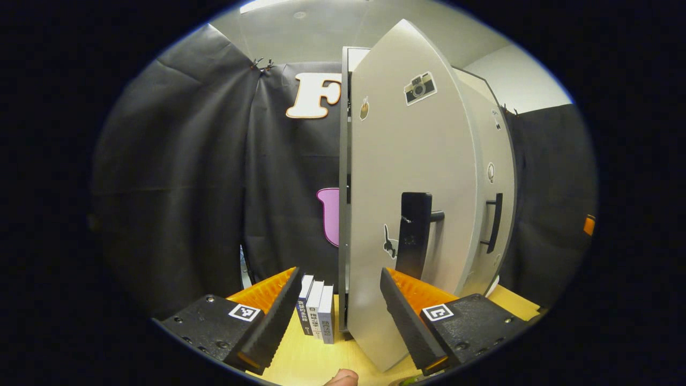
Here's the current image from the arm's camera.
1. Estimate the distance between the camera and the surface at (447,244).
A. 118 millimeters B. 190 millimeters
A
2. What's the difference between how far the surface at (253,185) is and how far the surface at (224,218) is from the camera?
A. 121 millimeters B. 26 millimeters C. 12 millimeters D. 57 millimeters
A
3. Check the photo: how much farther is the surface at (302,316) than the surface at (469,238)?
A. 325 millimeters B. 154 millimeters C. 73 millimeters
A
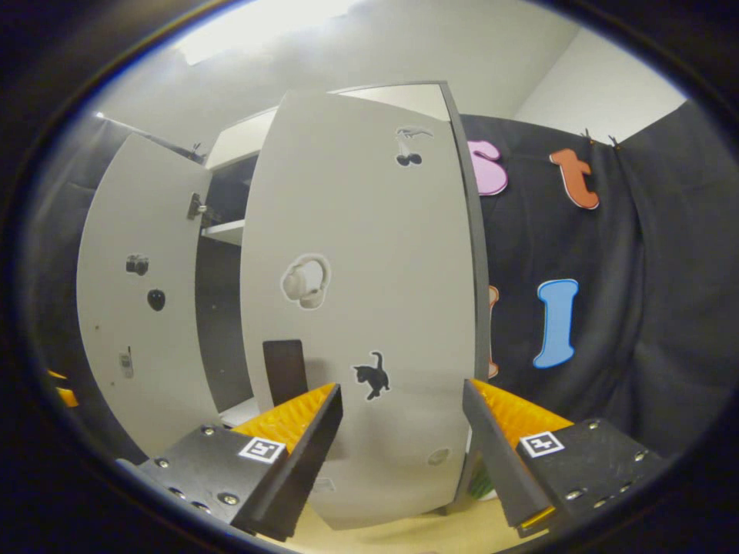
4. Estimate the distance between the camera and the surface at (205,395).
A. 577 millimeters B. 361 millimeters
B
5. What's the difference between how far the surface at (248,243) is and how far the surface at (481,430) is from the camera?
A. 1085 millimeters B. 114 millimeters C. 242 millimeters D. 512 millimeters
B
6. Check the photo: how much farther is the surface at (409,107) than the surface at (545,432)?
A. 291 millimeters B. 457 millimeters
A
